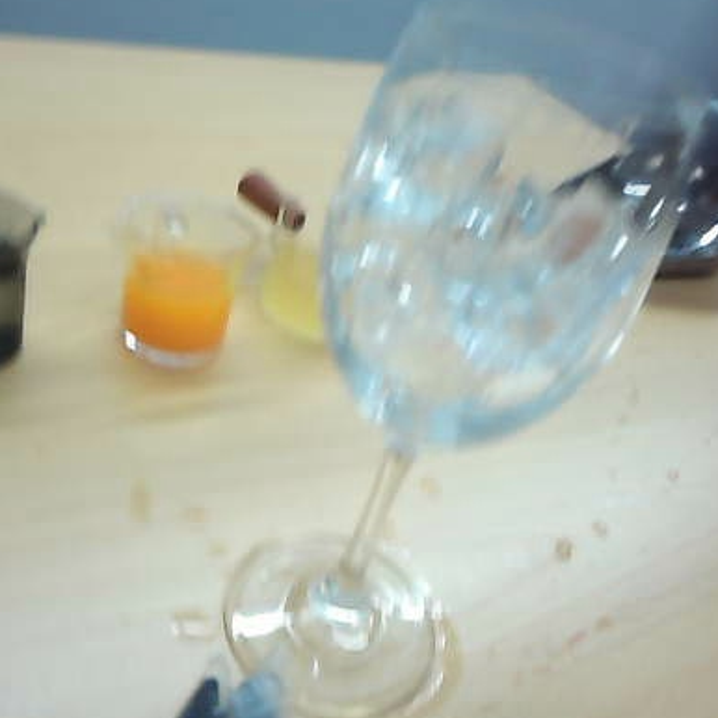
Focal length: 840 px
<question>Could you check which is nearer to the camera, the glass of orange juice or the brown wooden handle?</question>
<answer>the glass of orange juice</answer>
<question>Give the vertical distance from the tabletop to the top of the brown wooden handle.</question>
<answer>0.044 m</answer>
